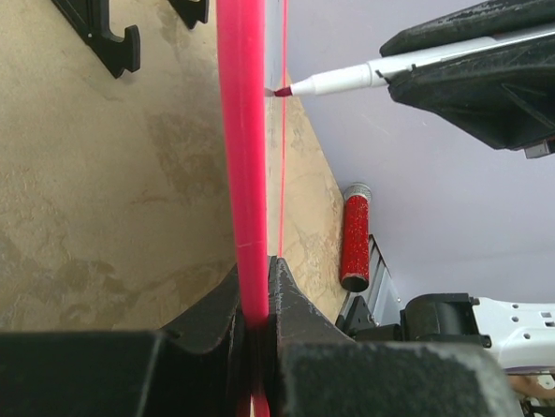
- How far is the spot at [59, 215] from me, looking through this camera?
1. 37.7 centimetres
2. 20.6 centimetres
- 2
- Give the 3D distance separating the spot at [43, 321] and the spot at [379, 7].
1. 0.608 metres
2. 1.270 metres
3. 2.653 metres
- 1
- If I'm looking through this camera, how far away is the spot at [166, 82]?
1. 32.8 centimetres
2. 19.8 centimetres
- 1
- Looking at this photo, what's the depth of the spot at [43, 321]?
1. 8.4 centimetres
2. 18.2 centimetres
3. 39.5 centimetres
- 2
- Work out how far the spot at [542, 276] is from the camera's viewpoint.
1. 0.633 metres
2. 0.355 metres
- 1
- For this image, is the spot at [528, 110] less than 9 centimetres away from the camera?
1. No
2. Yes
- 1
